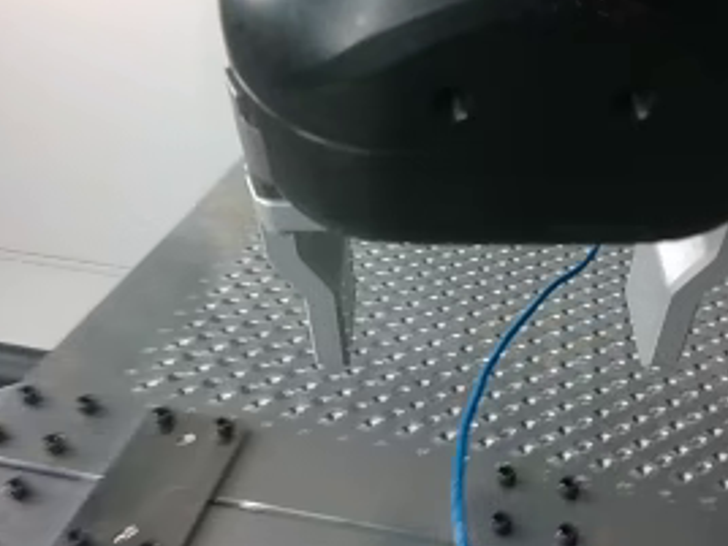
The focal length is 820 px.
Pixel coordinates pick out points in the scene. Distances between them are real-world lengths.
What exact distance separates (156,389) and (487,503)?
183 millimetres

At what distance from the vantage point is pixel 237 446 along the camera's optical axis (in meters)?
0.405

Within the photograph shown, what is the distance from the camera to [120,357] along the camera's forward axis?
18.32 inches

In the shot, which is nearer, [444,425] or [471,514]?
[471,514]

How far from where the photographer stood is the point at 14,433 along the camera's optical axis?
1.342ft

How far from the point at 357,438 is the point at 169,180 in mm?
1354

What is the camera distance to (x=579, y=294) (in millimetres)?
546

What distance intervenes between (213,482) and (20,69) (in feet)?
4.836

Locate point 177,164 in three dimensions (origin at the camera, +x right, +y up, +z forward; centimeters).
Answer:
(-36.1, 21.1, 166.4)

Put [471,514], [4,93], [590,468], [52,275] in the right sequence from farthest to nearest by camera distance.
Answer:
[52,275]
[4,93]
[590,468]
[471,514]

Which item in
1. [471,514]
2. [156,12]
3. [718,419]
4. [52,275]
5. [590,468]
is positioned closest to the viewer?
[471,514]

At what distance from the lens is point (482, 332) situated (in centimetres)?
50.1

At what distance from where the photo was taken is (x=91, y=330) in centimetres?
48.7

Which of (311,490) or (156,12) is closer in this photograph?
(311,490)

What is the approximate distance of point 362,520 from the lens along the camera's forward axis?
36.6cm

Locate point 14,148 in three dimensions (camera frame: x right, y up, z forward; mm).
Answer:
(-697, 249, 1741)

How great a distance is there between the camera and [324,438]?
412 mm

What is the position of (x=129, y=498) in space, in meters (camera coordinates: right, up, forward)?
(-0.102, -0.099, 0.368)

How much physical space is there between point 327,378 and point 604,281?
0.223 metres

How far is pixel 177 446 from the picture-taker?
398 mm

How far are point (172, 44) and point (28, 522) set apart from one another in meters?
1.300

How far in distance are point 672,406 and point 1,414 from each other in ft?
1.153

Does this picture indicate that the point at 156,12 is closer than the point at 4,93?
Yes
